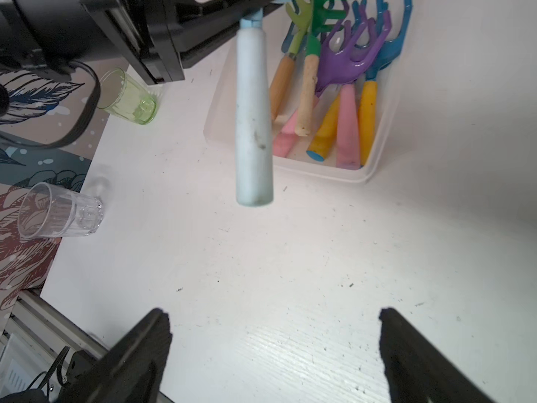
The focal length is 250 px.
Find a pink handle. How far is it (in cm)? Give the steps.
Position in the image: (347, 133)
Opposite edges: (348, 84), (348, 169)
Size in the image = 169 − 84 = 85 px
Actual size ≈ 9.9 cm
Depth = focal length × actual size / size in the image = 250 × 9.9 / 85 = 29.1 cm
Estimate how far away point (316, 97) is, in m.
0.316
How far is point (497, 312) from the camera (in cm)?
23.0
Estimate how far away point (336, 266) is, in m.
0.289
